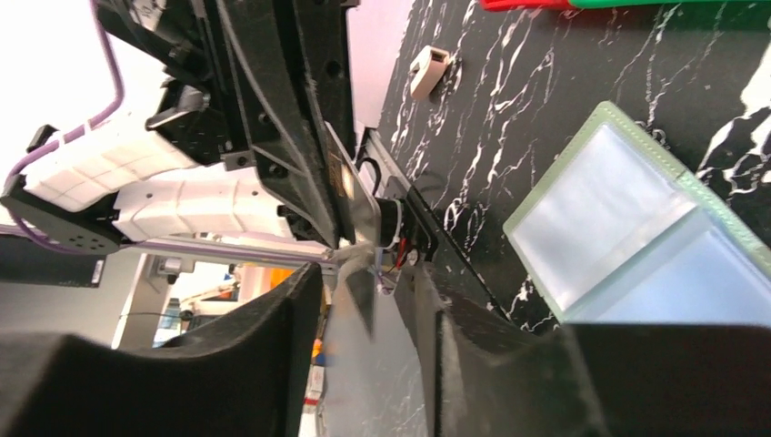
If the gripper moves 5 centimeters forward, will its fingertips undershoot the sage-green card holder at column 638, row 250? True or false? false
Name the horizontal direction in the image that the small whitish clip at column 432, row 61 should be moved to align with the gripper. left
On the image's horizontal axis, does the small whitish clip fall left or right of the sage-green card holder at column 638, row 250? left
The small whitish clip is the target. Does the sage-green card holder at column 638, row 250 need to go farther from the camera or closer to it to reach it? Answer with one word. farther
